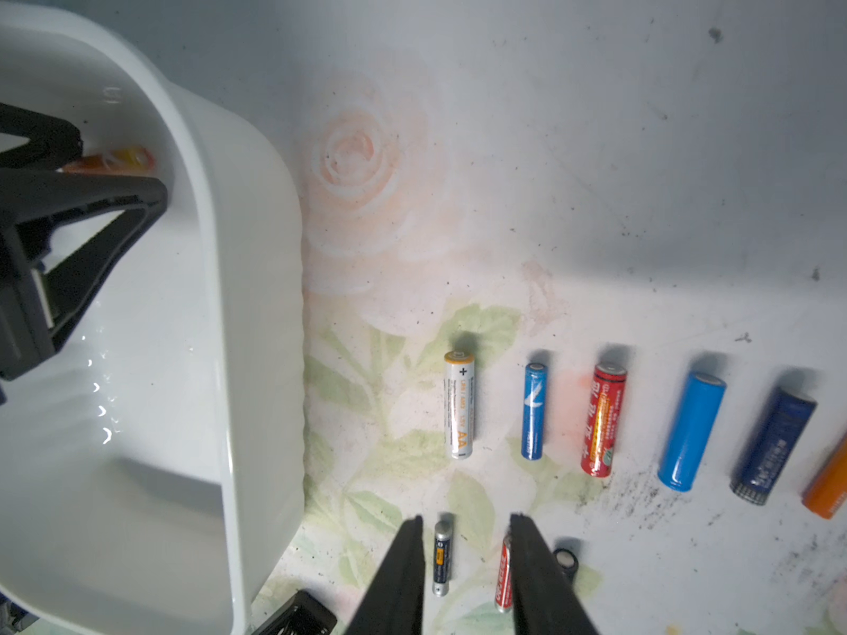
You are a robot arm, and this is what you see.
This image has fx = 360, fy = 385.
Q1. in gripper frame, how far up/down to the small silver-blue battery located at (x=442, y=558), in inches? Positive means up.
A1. -4.3

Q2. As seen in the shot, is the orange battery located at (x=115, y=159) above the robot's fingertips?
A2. yes

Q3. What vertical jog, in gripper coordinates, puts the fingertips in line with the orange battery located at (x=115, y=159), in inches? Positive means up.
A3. 3.1

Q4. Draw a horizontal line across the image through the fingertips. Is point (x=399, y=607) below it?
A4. yes

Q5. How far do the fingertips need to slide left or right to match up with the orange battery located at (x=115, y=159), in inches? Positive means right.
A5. -6.4

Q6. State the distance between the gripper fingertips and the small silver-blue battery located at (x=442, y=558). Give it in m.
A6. 0.126

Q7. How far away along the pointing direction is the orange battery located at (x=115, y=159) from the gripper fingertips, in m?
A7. 0.121

